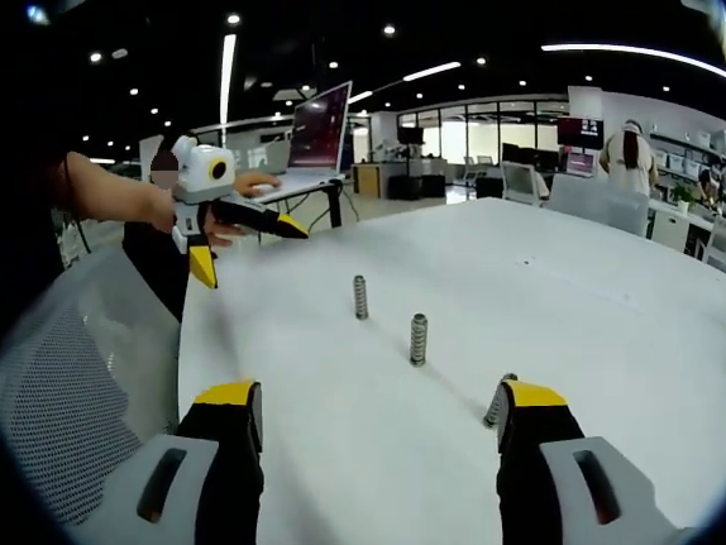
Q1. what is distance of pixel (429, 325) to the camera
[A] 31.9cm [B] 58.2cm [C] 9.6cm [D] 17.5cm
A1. [A] 31.9cm

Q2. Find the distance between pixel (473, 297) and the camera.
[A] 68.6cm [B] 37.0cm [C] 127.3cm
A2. [B] 37.0cm

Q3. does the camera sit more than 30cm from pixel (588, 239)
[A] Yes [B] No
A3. [A] Yes

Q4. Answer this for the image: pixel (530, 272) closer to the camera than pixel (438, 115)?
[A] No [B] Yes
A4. [B] Yes

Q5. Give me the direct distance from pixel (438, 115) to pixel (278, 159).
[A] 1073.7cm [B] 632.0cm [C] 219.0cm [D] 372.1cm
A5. [D] 372.1cm

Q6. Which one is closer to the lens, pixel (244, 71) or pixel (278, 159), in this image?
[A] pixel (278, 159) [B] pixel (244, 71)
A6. [B] pixel (244, 71)

